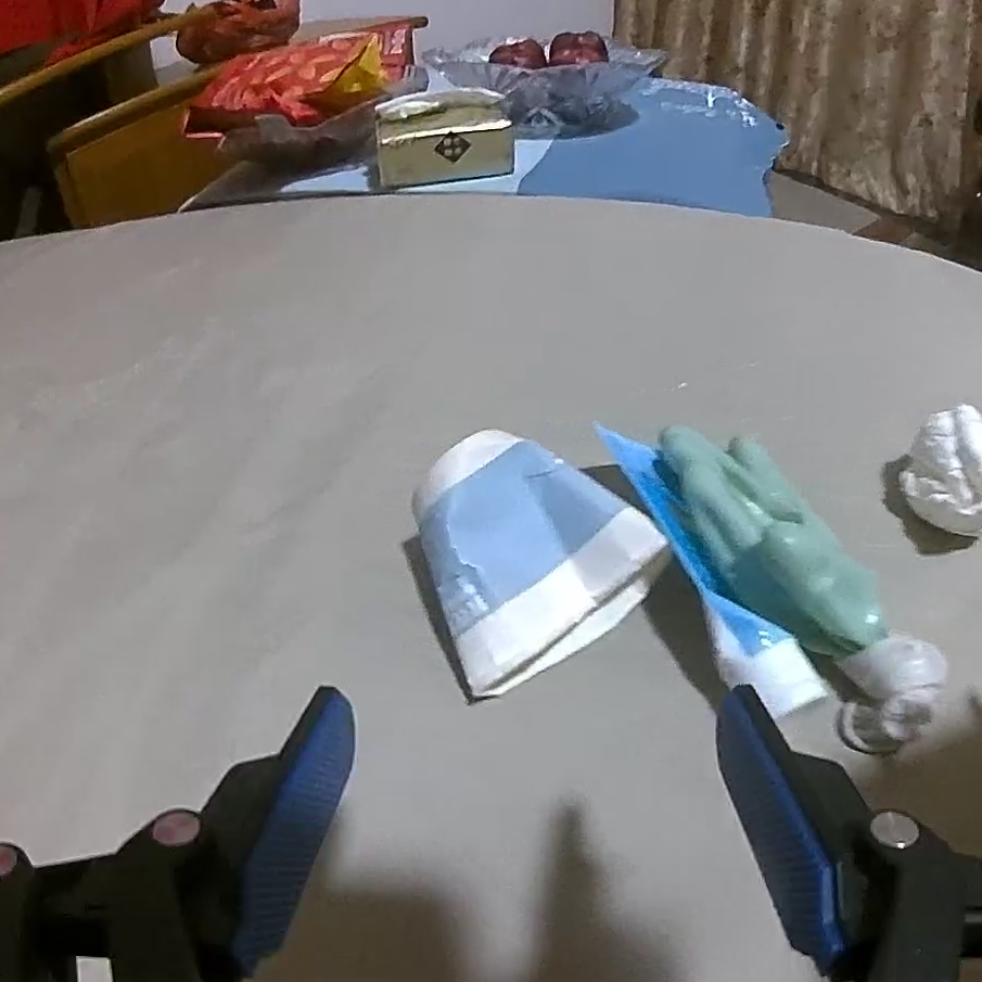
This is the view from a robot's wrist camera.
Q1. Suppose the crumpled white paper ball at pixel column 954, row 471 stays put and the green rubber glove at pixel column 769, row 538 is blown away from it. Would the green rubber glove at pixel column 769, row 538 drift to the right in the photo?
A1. No.

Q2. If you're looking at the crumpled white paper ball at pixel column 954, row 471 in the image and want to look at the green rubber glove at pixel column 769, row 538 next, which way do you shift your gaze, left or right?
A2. Left.

